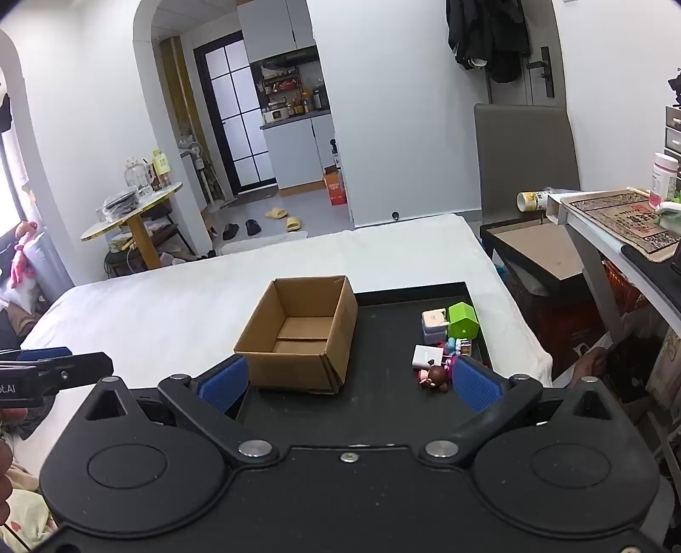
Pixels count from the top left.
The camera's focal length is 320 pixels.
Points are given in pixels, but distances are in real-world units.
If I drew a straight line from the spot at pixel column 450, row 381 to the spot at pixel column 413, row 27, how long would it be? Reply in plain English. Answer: Going straight from the spot at pixel column 450, row 381 to the spot at pixel column 413, row 27 covers 1.72 m.
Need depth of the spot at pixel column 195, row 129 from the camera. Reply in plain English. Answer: In this image, the depth of the spot at pixel column 195, row 129 is roughly 2.96 m.
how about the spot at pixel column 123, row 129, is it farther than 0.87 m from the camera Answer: Yes
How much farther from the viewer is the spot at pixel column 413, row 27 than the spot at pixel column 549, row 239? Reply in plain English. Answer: Relative to the spot at pixel column 549, row 239, the spot at pixel column 413, row 27 is further back by 0.49 m.
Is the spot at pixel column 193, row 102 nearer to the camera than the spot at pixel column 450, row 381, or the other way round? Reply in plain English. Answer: In the comparison between the spot at pixel column 450, row 381 and the spot at pixel column 193, row 102, the closer to the camera is the spot at pixel column 450, row 381.
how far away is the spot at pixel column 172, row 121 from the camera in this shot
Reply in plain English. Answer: The spot at pixel column 172, row 121 appears at a camera distance of 2.71 m.
